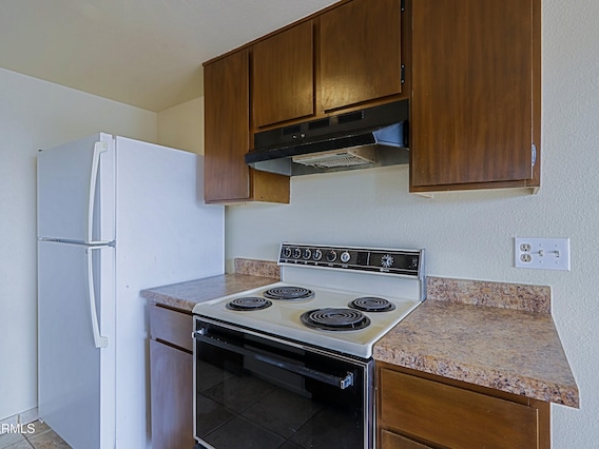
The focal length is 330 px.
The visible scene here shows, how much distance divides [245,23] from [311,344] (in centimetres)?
152

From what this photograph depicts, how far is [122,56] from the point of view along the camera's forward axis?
191 centimetres

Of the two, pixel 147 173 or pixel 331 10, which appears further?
pixel 147 173

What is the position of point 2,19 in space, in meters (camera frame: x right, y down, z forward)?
(-1.43, -0.99, 1.56)

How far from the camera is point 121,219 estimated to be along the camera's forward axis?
165 cm

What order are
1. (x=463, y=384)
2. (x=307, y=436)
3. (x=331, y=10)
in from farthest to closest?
(x=331, y=10), (x=307, y=436), (x=463, y=384)

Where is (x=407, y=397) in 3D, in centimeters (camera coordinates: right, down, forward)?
(31, 50, 94)

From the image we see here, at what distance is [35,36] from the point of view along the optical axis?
66.8 inches

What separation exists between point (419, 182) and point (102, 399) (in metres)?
1.77

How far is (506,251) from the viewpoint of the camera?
132 centimetres

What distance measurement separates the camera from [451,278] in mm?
1440

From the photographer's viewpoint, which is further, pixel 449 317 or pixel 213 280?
pixel 213 280

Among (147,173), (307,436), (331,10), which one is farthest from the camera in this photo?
(147,173)

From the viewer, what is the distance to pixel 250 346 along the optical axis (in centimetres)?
126

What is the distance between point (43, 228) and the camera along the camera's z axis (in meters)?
2.00

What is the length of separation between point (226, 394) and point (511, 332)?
1.08 metres

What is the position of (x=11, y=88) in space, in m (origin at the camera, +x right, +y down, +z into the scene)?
(-1.83, -0.87, 2.06)

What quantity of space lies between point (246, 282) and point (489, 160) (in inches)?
54.6

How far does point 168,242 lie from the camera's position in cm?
188

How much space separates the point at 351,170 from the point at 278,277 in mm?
793

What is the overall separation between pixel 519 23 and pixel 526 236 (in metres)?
0.75

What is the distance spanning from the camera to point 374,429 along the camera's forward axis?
0.99m
